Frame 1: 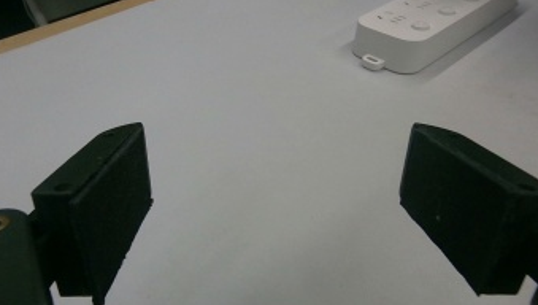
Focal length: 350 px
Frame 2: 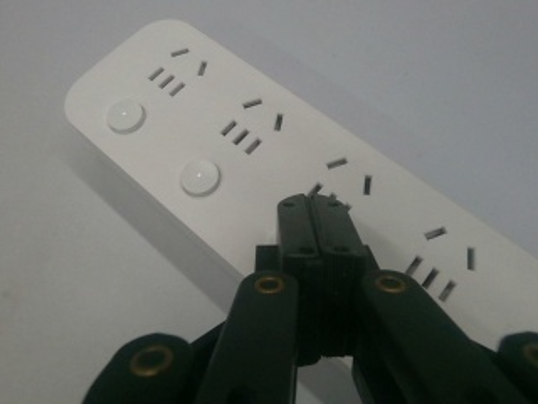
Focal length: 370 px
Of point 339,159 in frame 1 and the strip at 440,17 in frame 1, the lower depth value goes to point 339,159 in frame 1.
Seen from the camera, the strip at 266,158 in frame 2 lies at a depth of 13.5 centimeters.
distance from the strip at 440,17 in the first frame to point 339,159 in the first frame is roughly 18.4 centimeters
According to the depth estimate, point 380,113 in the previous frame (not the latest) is 26.8 centimeters from the camera.
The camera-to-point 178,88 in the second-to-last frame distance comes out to 30.9 centimeters.
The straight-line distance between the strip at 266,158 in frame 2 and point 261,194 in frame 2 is 1.4 centimeters.
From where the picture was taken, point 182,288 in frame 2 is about 15.1 centimeters away.
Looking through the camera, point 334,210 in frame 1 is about 20.4 centimeters away.
